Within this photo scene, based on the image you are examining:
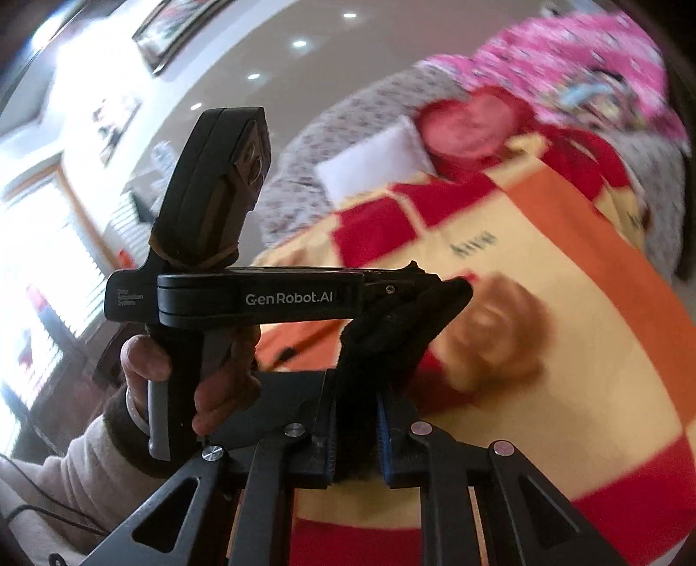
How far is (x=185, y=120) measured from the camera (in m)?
1.113

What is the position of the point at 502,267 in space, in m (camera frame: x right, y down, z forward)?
(0.157, -0.042, 0.241)

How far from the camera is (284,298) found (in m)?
0.090

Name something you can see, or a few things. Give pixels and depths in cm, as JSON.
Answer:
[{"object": "white pillow", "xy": [373, 160], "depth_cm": 80.1}, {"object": "pants", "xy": [391, 322], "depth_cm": 12.4}, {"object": "blanket", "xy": [565, 270], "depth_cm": 17.8}]

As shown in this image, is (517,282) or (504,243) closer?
(517,282)

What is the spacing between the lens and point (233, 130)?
9.1 cm

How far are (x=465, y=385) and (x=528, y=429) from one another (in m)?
0.062

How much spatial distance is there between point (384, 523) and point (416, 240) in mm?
331

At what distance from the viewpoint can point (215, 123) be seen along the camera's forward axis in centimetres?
8.8

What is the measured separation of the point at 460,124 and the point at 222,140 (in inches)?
34.78

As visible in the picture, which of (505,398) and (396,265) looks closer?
(505,398)

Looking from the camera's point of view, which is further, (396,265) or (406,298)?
(396,265)

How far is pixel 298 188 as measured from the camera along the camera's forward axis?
1043mm

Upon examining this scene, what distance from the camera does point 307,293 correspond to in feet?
0.304

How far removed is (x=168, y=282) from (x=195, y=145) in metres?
0.063

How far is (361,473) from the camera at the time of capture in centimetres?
17.0

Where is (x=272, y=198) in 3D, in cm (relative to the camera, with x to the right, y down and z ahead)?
(-34.4, -49.1, 109.1)

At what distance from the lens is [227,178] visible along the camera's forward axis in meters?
0.098
